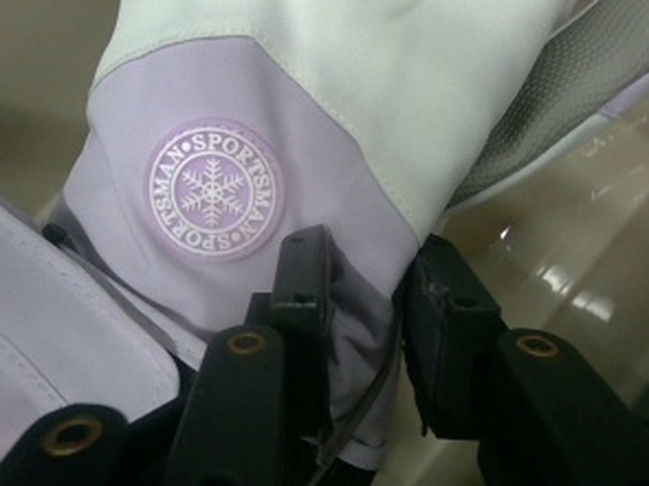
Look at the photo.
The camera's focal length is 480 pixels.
Operator: Distance of the round snowflake badge at (214, 190) from the lens?
Robot: 0.086 metres.
Operator: Depth of the surface at (410, 25) from the viewer?
Robot: 0.084 metres.
Operator: Range to the surface at (520, 366)?
Robot: 0.064 metres.
Operator: What's the 3D distance the surface at (243, 119) to the round snowflake badge at (214, 190)?
Robot: 0.014 metres.
Operator: If I'm looking through this camera, how far away is the surface at (97, 161)?
Robot: 0.094 metres.
